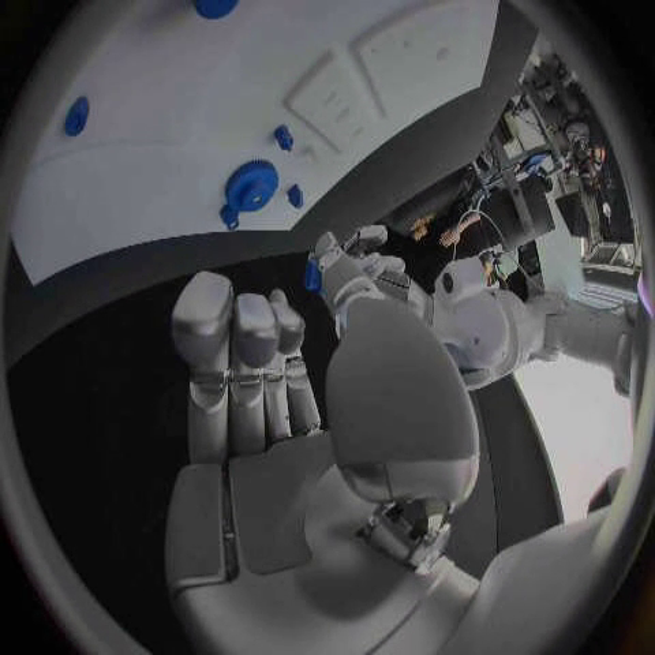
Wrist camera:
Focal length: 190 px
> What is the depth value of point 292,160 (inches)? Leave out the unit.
7.0
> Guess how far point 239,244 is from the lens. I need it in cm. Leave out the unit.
30.2
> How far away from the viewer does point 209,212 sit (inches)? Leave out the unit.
6.8
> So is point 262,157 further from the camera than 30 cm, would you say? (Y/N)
N.
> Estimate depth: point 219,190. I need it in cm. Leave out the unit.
15.5
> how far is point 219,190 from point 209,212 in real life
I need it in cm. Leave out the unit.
3.0
